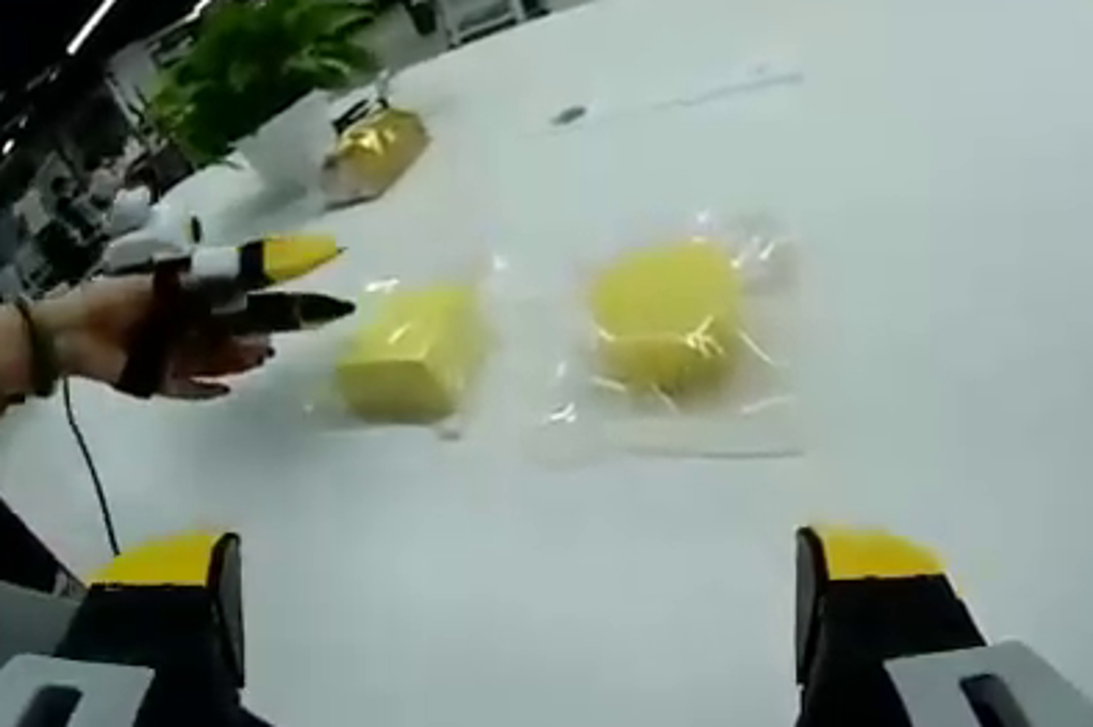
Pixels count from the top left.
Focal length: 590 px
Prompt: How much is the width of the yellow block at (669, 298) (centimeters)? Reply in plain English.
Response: A grasp on the yellow block at (669, 298) requires a jaw opening of about 7.0 cm.

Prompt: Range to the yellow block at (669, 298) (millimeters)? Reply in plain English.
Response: From the lens, the yellow block at (669, 298) is about 279 mm away.

